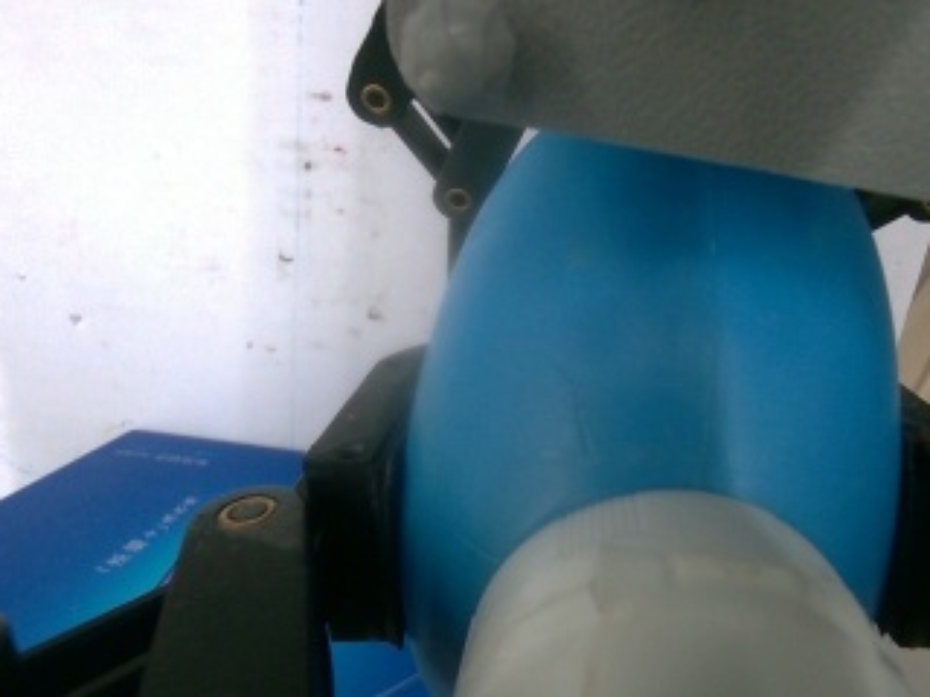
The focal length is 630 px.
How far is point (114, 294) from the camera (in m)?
0.316
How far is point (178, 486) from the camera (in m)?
0.290
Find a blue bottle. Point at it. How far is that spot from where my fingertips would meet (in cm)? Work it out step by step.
Where the fingertips would meet: at (609, 391), depth ~ 11.4 cm
Blue bottle: at (661, 355), depth ~ 6.7 cm
Forward = object depth - fingertip depth = 6.7 - 11.4 = -4.7 cm
Right of the fingertips ~ 0.2 cm
Down from the fingertips ~ -0.7 cm
Straight-line distance = sqrt(forward**2 + right**2 + down**2) = sqrt((-4.7)**2 + 0.2**2 + (-0.7)**2) = 4.8 cm
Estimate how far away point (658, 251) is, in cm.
6.9
